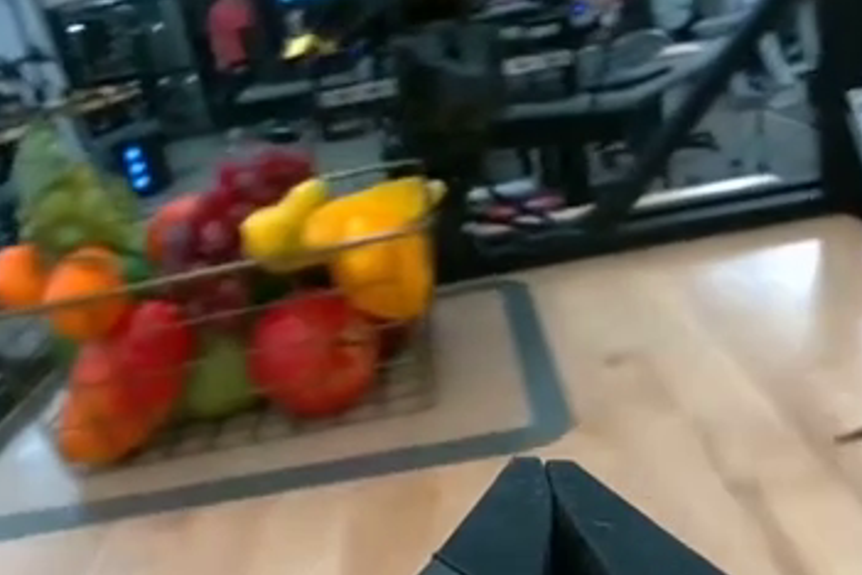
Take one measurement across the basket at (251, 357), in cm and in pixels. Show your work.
Real span ~ 23.9 cm
Opposite edges: (55, 403), (432, 298)
Apparent span = sqrt((432 - 55)**2 + (403 - 298)**2) = 391 px
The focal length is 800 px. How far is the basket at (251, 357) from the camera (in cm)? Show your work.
Distance from the camera = focal length * real span / apparent span = 800 * 23.9 / 391 = 48.9 cm
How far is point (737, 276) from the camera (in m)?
0.615
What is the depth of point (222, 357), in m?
0.504
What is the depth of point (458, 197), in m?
0.691
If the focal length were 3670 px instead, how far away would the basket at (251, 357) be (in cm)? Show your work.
Distance from the camera = focal length * real span / apparent span = 3670 * 23.9 / 391 = 224.3 cm
